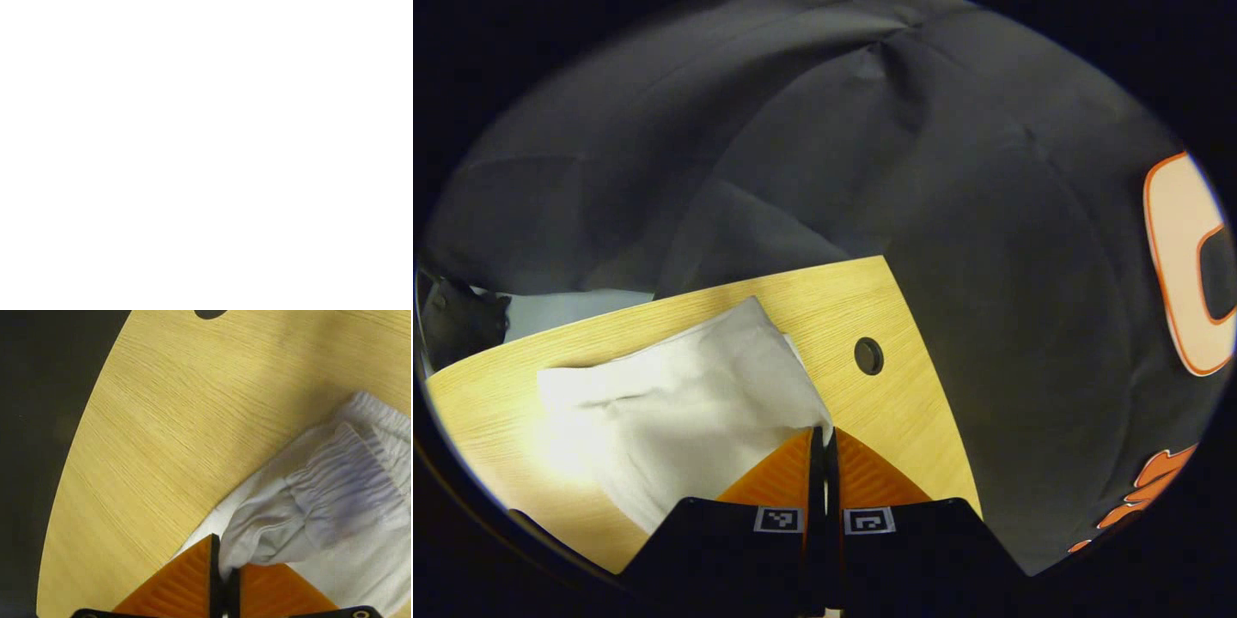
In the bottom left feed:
The camera is separated from the spot at <344, 314> by 7.8 inches.
The vector from the spot at <344, 314> to the worktop near <364, 315> has a length of 0.7 inches.
Of the spot at <220, 456> and the worktop near <364, 315>, the camera is closer to the worktop near <364, 315>.
A straight line from the spot at <258, 398> to the spot at <305, 433> would be 2.3 inches long.
The depth at the spot at <258, 398> is 9.8 inches.
The distance between the lens and the spot at <285, 462> is 8.8 inches.
